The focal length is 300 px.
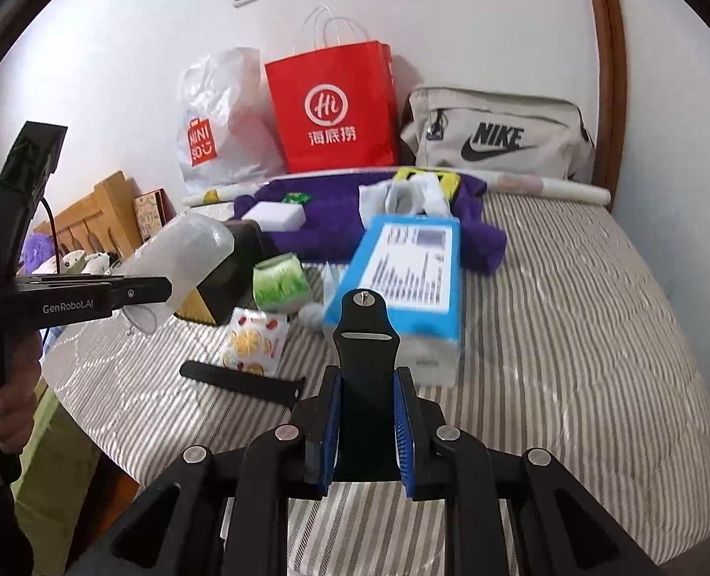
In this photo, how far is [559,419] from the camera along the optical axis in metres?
0.165

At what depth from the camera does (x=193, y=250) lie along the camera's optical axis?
0.212 meters

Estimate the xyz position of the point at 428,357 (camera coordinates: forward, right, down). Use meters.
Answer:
(0.186, 0.047, 0.045)

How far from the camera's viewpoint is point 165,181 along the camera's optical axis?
816 millimetres

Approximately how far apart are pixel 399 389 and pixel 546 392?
0.525 feet

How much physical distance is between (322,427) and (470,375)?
0.541 feet

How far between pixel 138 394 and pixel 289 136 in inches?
21.00

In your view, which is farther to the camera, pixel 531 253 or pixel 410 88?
pixel 410 88

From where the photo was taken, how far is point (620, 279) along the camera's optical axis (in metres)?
0.259

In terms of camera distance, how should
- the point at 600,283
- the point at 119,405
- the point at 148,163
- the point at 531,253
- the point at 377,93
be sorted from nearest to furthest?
1. the point at 119,405
2. the point at 600,283
3. the point at 531,253
4. the point at 377,93
5. the point at 148,163

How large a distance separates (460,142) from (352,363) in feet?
1.571

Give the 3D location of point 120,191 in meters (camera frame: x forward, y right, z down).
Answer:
(0.793, -0.839, -0.350)

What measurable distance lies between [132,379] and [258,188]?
0.422m

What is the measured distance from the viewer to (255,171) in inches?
22.73

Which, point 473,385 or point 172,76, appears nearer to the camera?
point 473,385

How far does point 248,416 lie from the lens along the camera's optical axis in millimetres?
209

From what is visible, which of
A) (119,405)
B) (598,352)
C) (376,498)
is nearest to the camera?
(376,498)

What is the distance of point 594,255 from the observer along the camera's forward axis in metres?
0.300

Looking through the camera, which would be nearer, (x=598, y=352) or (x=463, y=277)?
(x=598, y=352)

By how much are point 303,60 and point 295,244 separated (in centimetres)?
39.2

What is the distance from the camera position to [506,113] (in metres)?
0.414

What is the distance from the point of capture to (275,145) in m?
0.596

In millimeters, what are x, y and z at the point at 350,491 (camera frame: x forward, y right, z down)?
(159, -4, 127)
